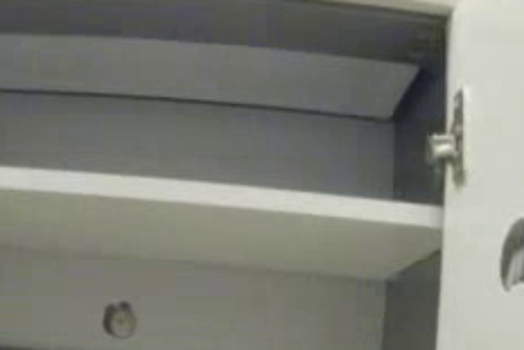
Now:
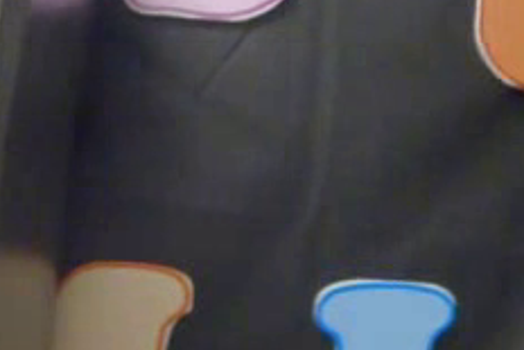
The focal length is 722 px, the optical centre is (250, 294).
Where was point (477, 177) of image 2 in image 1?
out of view
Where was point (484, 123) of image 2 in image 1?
out of view
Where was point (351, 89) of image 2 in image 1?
out of view
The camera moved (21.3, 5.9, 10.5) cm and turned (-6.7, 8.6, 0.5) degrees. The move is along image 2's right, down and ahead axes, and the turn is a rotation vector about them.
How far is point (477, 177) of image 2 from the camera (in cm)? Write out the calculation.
Match in image 1: out of view, so can't triangulate
Depth: about 80.0 cm
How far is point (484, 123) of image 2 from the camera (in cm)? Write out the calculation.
Match in image 1: out of view, so can't triangulate
Depth: about 79.5 cm
